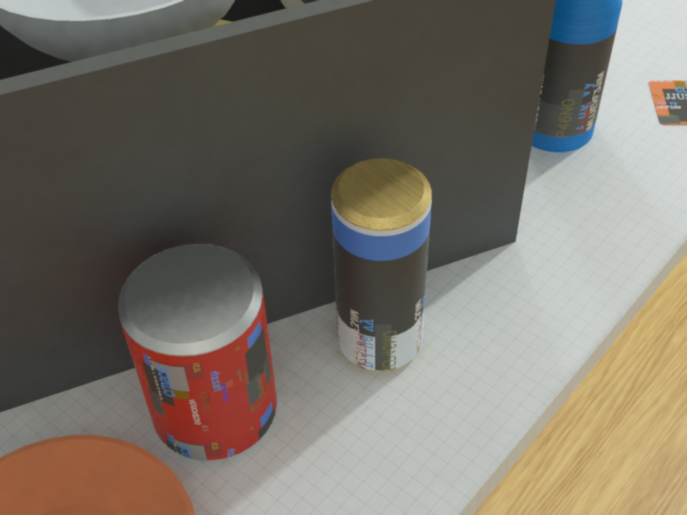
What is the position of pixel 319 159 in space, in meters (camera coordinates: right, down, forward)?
(-0.013, -0.054, 0.532)

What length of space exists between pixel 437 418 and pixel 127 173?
22.9cm

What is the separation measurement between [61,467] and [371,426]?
17.6cm

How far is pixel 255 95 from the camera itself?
48.3 centimetres

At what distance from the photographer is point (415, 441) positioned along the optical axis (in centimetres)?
55.7

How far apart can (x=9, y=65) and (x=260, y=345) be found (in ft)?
1.096

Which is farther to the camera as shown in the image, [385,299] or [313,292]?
[313,292]

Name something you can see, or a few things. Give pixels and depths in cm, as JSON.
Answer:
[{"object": "can", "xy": [201, 349], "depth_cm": 47.1}]

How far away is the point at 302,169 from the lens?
532 millimetres

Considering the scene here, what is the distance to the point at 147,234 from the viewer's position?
521 mm

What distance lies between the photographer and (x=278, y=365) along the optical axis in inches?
23.41

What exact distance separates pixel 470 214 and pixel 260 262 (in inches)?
5.60

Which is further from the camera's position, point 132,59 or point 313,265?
point 313,265

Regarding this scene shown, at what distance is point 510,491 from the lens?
55.97 inches

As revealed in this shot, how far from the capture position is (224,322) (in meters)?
0.479

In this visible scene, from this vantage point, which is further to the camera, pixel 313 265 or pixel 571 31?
pixel 571 31

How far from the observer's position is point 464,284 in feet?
2.083

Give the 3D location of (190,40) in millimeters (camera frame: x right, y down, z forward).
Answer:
(-72, -102, 451)
